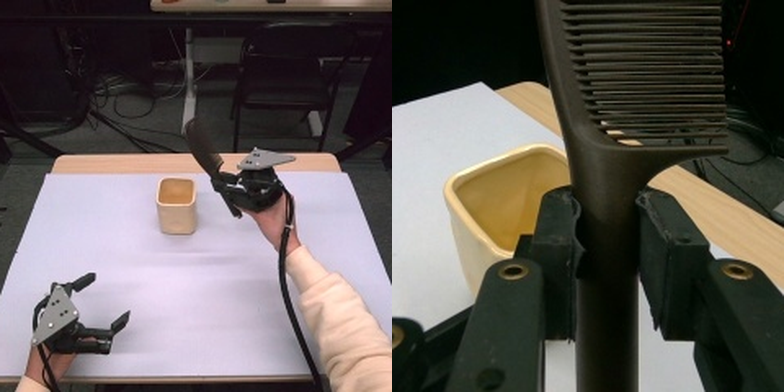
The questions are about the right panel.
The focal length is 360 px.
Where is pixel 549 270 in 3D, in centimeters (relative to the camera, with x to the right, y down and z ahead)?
(-0.8, 1.6, 7.4)

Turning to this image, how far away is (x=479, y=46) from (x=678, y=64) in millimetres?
1238

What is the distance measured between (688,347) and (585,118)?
21.7 cm

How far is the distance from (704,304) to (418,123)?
46.5 cm

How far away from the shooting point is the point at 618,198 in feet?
0.312

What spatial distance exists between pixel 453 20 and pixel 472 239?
3.601 ft

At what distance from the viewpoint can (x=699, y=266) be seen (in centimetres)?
7.4

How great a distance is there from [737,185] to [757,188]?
0.075 metres

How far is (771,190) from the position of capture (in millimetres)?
1421

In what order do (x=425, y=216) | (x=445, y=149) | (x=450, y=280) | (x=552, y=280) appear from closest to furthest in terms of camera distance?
(x=552, y=280) → (x=450, y=280) → (x=425, y=216) → (x=445, y=149)

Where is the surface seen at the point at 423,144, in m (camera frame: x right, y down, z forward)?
(-0.197, -0.062, 0.418)

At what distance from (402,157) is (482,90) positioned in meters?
0.180

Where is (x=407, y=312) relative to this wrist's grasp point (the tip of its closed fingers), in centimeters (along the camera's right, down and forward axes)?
(-14.0, 8.1, 14.7)

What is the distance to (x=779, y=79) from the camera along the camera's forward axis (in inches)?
56.67

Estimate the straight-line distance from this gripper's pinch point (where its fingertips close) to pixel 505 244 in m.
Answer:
0.180

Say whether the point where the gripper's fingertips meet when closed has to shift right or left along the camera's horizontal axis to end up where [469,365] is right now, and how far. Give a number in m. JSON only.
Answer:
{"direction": "left", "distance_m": 0.021}

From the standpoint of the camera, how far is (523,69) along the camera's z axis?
1.387 meters

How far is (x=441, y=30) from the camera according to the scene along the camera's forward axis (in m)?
1.049

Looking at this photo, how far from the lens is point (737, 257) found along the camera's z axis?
34.7 cm

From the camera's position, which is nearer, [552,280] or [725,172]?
[552,280]

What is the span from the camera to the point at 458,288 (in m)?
0.278

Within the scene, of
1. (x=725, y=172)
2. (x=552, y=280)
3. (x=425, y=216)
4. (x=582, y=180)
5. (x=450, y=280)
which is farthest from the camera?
(x=725, y=172)

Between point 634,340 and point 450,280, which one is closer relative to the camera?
point 634,340

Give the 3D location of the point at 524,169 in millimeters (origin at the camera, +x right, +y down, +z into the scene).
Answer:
(-43, -19, 243)

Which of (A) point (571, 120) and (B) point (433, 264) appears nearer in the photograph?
(A) point (571, 120)

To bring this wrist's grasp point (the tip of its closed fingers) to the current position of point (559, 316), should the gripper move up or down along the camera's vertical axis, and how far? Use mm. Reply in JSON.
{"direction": "down", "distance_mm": 19}

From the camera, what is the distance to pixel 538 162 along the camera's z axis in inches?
9.57
